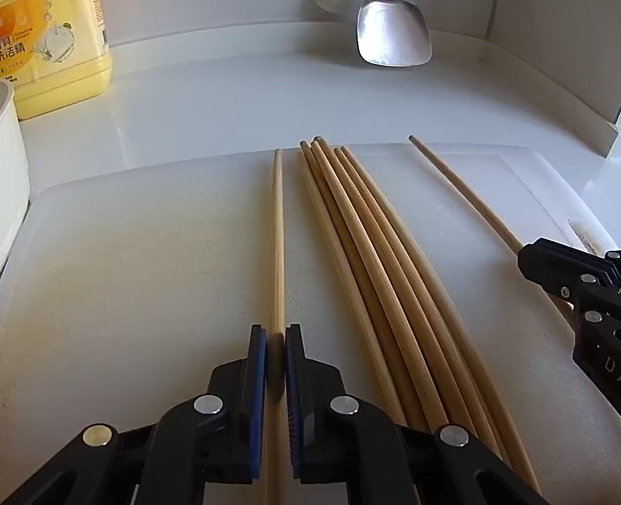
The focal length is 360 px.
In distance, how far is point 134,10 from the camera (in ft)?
1.00

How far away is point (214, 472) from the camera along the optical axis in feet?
0.20

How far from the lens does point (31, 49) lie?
8.87 inches

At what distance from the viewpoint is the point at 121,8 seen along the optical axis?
29.7 cm

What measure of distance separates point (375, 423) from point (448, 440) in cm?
1.7

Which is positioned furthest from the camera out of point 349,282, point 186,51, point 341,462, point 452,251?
point 186,51

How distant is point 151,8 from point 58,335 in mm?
382

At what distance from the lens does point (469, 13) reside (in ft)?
1.35

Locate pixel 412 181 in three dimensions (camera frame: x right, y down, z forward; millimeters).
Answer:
(62, -42, 206)

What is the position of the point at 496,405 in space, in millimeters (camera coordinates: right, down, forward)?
(70, 56, 110)

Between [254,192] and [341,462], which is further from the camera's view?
[254,192]

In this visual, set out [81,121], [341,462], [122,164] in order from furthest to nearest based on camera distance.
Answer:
[81,121]
[122,164]
[341,462]

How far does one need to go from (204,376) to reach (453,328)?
0.10 m

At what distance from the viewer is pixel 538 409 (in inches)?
4.57

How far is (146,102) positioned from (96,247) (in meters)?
0.20

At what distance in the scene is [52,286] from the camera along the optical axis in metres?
0.14

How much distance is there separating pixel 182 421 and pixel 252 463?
0.69 inches

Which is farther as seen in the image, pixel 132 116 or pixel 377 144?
pixel 132 116

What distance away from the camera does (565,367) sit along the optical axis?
0.421 ft

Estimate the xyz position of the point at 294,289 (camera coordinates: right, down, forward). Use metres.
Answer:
(-0.007, 0.016, 0.149)

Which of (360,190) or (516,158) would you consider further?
(516,158)

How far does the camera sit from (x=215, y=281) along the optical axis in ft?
0.49
